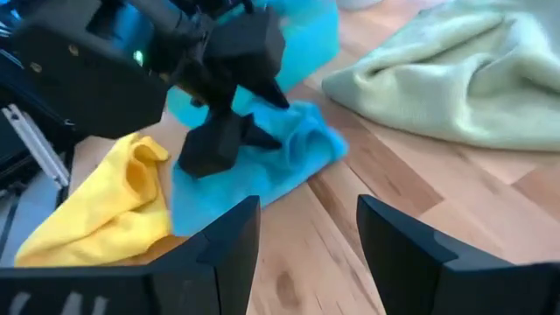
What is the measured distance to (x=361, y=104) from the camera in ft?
0.99

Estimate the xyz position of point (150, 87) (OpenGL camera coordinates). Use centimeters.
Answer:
(-8.1, 4.2, -17.1)

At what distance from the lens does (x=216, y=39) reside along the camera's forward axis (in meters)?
0.25

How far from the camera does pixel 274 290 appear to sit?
241mm

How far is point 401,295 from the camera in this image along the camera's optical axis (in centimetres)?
7.5

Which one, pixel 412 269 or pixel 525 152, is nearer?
pixel 412 269

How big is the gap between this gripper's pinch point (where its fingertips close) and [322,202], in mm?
169

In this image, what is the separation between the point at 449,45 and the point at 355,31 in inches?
6.07

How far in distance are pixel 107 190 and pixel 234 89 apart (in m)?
0.22

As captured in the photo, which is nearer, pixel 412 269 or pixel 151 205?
pixel 412 269

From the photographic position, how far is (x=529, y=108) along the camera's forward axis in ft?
0.84

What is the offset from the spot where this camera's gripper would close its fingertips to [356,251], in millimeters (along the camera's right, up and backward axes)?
(49, -59, -127)

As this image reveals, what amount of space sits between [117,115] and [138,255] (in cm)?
19.7

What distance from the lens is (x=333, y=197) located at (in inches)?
10.78

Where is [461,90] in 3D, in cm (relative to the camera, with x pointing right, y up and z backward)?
(16.6, 6.4, -26.5)

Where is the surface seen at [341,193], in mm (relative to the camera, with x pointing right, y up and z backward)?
(54, -34, -273)

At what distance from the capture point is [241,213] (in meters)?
0.09

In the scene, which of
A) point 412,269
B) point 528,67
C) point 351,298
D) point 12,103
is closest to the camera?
point 412,269

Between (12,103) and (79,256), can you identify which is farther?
(12,103)

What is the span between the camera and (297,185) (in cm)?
29.5

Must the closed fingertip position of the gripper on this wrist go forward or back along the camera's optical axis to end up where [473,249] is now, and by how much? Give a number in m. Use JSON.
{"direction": "back", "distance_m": 0.045}

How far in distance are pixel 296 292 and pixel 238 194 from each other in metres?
0.12

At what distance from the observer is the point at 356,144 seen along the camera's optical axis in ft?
0.99

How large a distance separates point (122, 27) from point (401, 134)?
25.4 centimetres

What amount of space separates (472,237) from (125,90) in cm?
26.1

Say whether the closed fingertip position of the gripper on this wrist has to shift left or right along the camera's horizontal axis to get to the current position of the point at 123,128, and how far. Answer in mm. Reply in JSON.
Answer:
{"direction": "left", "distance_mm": 119}

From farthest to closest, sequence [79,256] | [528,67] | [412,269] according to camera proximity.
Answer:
[79,256] → [528,67] → [412,269]
